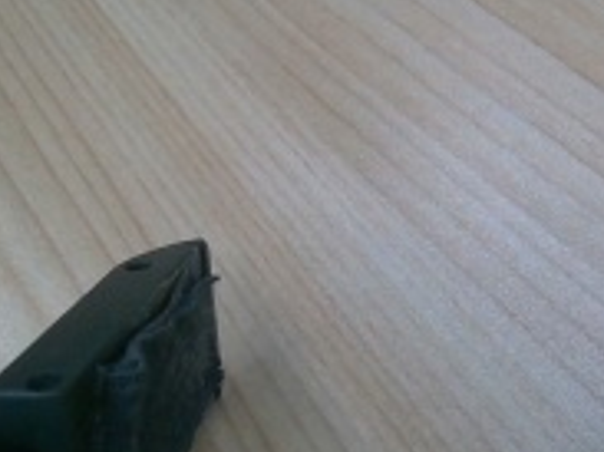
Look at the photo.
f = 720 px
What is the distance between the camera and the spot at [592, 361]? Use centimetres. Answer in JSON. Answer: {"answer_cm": 10}
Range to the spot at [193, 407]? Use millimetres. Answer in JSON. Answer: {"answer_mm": 84}
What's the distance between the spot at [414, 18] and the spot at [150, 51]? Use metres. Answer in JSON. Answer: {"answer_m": 0.05}
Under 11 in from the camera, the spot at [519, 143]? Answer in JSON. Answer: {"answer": true}
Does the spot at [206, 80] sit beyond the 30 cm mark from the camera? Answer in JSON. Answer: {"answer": false}
